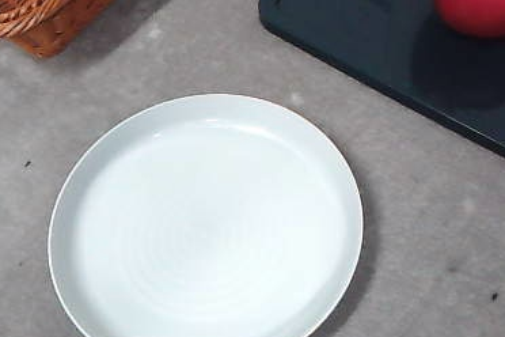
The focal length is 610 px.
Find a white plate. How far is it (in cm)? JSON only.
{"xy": [208, 223], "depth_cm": 37.2}
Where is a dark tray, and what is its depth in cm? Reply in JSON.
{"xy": [352, 3], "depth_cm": 42.2}
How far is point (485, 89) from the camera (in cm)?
37.0
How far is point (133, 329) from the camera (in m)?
0.35
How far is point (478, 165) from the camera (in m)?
0.35
